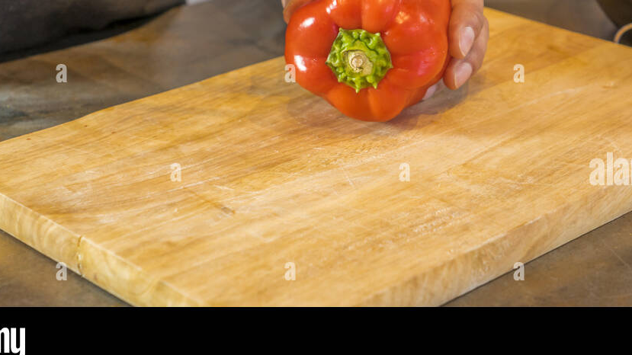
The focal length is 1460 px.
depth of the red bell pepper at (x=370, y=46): 34.4 inches
